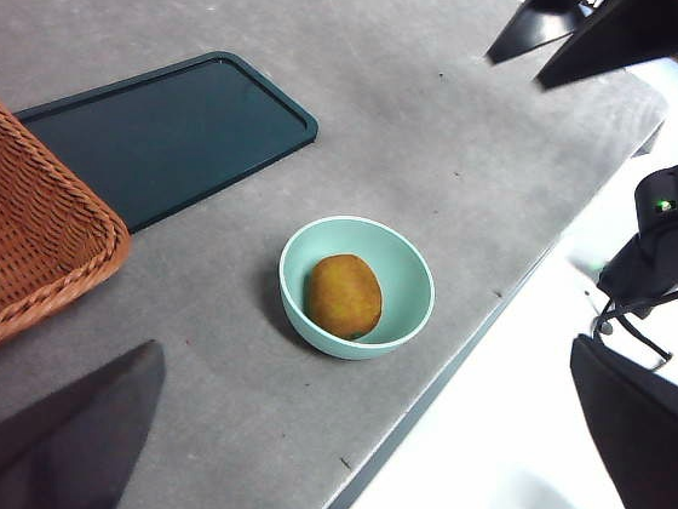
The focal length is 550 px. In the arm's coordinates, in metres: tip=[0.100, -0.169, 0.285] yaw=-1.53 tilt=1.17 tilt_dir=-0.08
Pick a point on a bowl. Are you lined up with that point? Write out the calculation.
Bowl: pixel (403, 274)
Spot straight below the gripper: below the picture
Offset right in the picture ~ 0.089 m
Offset up in the picture ~ 0.224 m
Picture right, in the arm's axes = (cos(yaw), sin(yaw)) = (cos(-1.53), sin(-1.53)) = (0.041, -0.999)
Picture up, in the arm's axes = (-sin(yaw), cos(yaw)) = (0.999, 0.041)
Move = offset right * picture right + offset up * picture up = 0.089 * (0.041, -0.999) + 0.224 * (0.999, 0.041) = (0.227, -0.080) m
Target = tip + move = (0.100, -0.169) + (0.227, -0.080) = (0.327, -0.249) m
Length of the move = sqrt(0.227**2 + (-0.080)**2) = 0.241 m
Lined up (within 0.02 m)? 0.241 >= 0.02, so no
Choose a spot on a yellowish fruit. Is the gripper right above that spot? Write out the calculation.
Yellowish fruit: pixel (344, 296)
Spot straight below the gripper: below the picture
Offset right in the picture ~ 0.039 m
Offset up in the picture ~ 0.186 m
Picture right, in the arm's axes = (cos(yaw), sin(yaw)) = (cos(-1.53), sin(-1.53)) = (0.041, -0.999)
Picture up, in the arm's axes = (-sin(yaw), cos(yaw)) = (0.999, 0.041)
Move = offset right * picture right + offset up * picture up = 0.039 * (0.041, -0.999) + 0.186 * (0.999, 0.041) = (0.187, -0.031) m
Target = tip + move = (0.100, -0.169) + (0.187, -0.031) = (0.287, -0.200) m
Length of the move = sqrt(0.187**2 + (-0.031)**2) = 0.190 m
Lined up (within 0.02 m)? 0.190 >= 0.02, so no
